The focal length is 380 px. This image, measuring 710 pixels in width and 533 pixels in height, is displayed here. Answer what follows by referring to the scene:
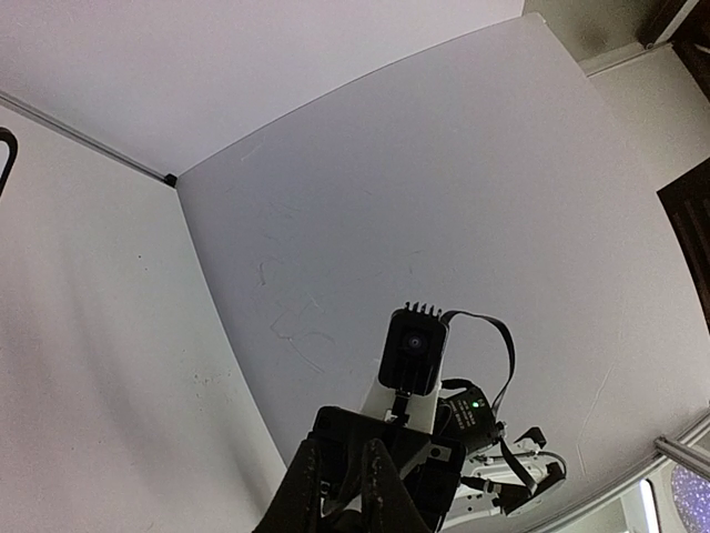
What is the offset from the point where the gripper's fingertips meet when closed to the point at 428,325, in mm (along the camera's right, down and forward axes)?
(48, -13, 122)

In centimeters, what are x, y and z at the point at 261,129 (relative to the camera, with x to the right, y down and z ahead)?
(-19.0, -29.3, 80.3)

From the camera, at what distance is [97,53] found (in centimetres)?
41.2

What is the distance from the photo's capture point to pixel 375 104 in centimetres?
76.6

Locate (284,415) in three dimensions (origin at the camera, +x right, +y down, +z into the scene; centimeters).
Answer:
(-12.3, 31.4, 71.1)

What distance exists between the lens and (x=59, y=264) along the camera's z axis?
0.373 m

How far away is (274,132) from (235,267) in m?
0.307

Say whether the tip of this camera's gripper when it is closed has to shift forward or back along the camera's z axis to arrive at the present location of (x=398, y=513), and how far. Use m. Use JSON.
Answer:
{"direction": "back", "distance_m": 0.034}

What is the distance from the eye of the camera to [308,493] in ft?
0.218

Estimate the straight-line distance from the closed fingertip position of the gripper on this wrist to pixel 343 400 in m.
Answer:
0.644

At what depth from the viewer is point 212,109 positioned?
26.25 inches

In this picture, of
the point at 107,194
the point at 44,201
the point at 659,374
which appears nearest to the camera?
the point at 44,201

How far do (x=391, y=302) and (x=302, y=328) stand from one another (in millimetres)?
181

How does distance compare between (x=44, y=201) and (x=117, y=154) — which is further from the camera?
(x=117, y=154)

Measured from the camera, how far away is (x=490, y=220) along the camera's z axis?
2.276 feet

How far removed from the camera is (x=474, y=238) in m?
0.695

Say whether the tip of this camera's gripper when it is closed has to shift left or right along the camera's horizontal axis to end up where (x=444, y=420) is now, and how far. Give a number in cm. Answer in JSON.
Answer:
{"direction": "right", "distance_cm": 8.2}

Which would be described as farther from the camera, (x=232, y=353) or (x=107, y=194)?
(x=232, y=353)

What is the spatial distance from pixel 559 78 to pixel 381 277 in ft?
2.017

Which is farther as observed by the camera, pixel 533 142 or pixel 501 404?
pixel 533 142

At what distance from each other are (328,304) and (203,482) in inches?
15.82

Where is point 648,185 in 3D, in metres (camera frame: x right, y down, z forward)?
(0.665, -0.161, 0.634)

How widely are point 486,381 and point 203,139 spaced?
75.2 cm

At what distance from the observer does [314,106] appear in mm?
789

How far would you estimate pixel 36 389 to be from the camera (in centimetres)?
27.0

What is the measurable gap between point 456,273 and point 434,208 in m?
0.134

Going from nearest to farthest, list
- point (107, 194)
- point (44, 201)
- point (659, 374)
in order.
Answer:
point (44, 201), point (107, 194), point (659, 374)
